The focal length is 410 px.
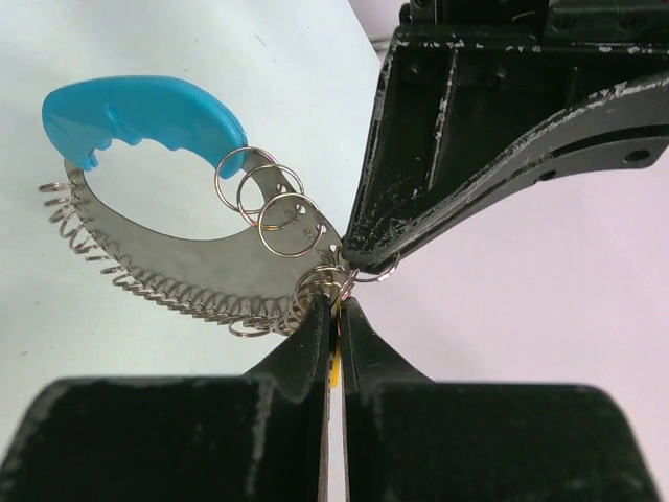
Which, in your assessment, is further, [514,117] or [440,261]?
[440,261]

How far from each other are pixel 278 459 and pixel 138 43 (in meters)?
0.462

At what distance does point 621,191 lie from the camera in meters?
0.664

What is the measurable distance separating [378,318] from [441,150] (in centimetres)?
66.9

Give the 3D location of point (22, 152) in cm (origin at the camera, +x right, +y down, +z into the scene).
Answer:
(-24.9, -7.9, 31.7)

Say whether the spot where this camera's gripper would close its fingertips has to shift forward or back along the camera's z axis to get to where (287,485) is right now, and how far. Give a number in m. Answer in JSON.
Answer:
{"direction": "back", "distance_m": 0.099}

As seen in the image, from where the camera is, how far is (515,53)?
0.134 m

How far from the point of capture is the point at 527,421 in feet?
0.105

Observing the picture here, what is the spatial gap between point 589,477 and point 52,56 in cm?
43.2

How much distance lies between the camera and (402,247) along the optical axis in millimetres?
137

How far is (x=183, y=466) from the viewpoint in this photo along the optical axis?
0.099 feet

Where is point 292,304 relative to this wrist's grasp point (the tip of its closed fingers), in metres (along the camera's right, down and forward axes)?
(-0.016, 0.002, 0.003)

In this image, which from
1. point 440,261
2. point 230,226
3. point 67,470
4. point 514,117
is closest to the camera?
point 67,470

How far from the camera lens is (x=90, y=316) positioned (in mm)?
372

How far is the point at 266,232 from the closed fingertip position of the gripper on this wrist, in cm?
3.7

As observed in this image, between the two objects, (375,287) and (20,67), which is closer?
(20,67)

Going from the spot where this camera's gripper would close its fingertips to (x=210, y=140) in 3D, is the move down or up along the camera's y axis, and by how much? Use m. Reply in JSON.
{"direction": "up", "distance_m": 0.059}

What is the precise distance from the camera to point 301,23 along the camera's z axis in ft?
2.095

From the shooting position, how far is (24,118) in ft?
1.037

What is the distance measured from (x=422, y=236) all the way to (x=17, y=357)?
13.79 inches

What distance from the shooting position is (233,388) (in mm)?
34

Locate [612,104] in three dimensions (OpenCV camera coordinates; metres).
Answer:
(0.088, -0.048, 0.130)

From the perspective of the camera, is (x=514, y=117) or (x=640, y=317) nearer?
(x=514, y=117)

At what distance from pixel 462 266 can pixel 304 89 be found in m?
0.412

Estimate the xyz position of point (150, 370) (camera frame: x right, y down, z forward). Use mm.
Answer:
(-202, 125, 433)

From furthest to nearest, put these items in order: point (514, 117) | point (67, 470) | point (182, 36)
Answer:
point (182, 36) > point (514, 117) > point (67, 470)

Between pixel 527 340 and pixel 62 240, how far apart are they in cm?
65.7
